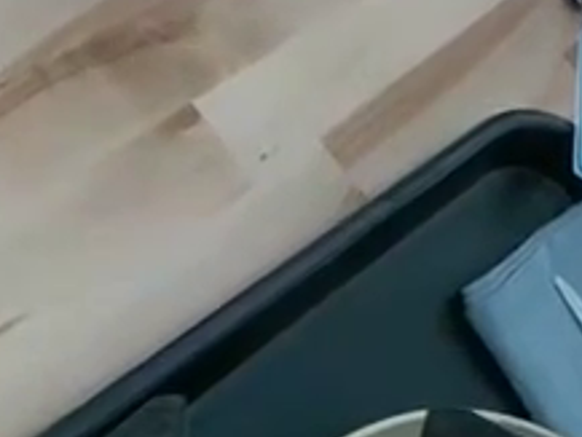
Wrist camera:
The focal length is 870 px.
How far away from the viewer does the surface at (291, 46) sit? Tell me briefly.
42.6 cm or so.
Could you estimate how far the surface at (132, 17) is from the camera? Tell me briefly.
Approximately 38.5 cm.
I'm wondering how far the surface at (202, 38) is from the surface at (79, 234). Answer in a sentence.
I'd say 11.8 cm.
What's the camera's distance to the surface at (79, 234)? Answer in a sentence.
Its depth is about 33.3 cm.
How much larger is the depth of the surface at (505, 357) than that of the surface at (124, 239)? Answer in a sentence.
The gap is 5.6 cm.
